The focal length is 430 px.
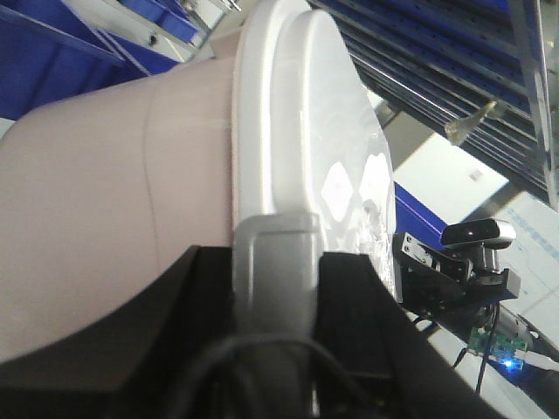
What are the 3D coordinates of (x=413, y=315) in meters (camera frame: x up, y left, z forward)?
(-0.129, -0.147, 0.445)

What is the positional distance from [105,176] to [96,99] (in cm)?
5.2

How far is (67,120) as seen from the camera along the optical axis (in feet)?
0.670

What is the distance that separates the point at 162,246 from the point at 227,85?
0.062m

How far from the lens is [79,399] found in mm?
54

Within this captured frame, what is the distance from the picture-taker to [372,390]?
0.229 ft

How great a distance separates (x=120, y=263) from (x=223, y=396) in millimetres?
96

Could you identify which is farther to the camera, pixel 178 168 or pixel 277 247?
pixel 178 168

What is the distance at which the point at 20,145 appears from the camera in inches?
8.24

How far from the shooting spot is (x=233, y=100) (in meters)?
0.136

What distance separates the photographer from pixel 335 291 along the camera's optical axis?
0.094 metres

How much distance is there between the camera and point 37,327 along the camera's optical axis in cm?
18.4

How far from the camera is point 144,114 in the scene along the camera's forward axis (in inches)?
6.75

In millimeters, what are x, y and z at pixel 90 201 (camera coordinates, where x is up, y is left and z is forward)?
(-5, 73, 175)

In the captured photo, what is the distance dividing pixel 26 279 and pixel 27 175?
1.83 inches

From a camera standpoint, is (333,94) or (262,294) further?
(333,94)

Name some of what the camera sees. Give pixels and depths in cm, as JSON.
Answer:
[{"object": "white bin", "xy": [113, 200], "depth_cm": 16.8}]
